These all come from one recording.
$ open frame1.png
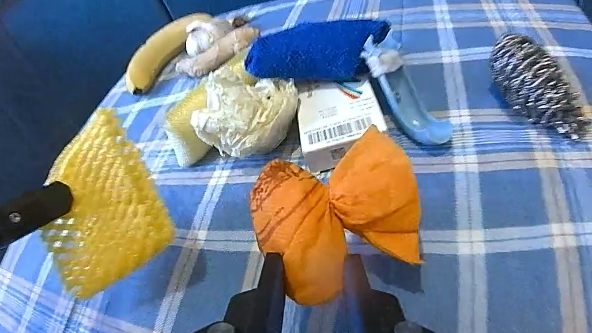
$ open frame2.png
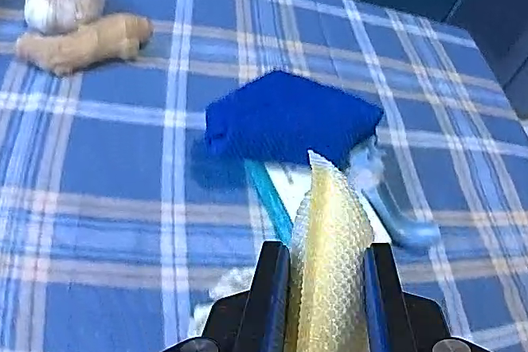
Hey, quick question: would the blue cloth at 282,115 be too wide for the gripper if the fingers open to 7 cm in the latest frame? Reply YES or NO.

NO.

